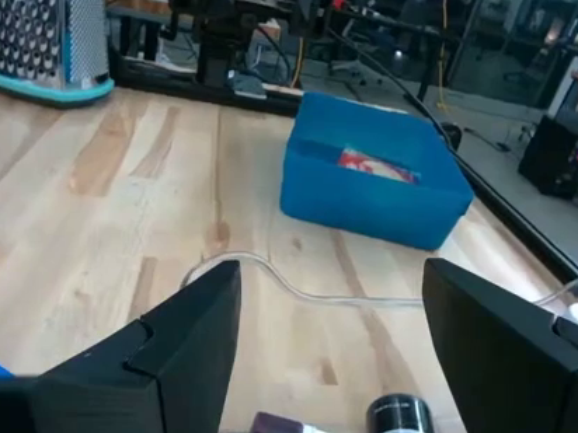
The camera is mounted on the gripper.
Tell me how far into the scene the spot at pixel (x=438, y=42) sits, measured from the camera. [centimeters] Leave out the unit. 478.8
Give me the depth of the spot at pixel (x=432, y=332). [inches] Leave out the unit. 3.9
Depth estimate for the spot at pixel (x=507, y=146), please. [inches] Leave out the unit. 162.9
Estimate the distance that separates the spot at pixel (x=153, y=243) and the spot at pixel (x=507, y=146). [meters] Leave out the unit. 4.379
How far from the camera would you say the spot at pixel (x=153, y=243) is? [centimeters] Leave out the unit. 36.6
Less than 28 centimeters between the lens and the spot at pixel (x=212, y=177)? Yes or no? No
